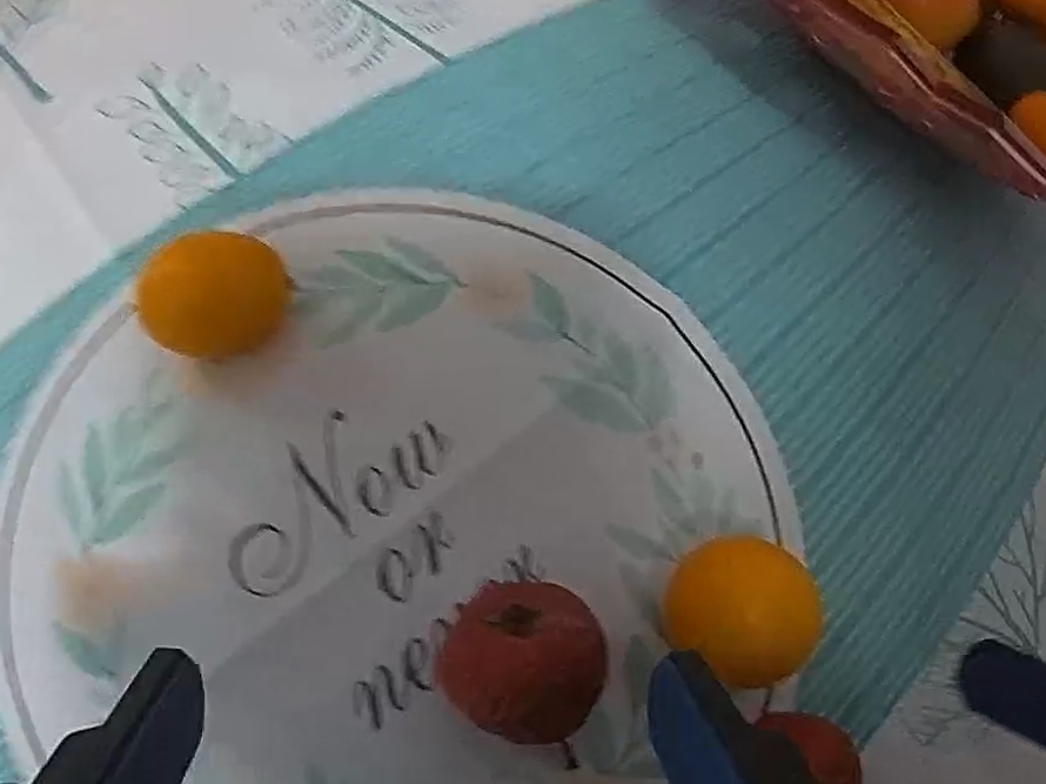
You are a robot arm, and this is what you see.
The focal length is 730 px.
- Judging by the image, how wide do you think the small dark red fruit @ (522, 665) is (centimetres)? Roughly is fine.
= 3
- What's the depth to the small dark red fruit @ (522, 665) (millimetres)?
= 129
